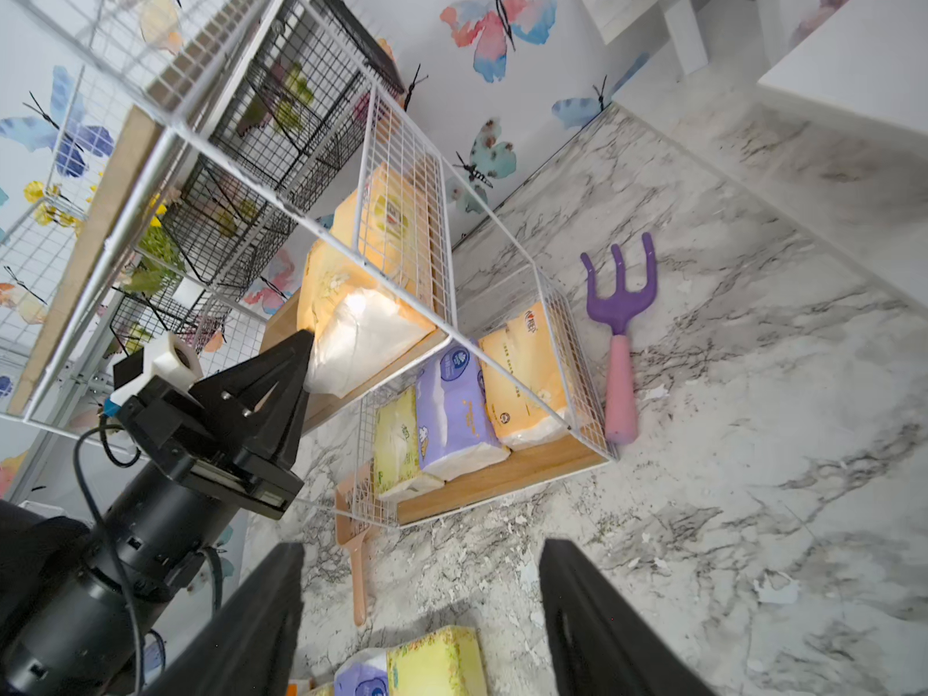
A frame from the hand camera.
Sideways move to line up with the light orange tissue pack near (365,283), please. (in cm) 2.7 left
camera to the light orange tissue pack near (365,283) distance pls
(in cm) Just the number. 21.0
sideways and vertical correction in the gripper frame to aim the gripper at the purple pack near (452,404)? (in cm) 4.4 right, then 16.7 down
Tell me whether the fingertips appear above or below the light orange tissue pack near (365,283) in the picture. below
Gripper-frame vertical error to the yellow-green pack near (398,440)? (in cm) 24.2 down
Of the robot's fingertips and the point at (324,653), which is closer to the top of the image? the robot's fingertips
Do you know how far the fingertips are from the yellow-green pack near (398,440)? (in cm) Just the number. 41.9
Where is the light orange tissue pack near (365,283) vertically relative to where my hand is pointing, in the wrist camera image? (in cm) 2.2 up
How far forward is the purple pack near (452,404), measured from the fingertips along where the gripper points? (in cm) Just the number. 30.8
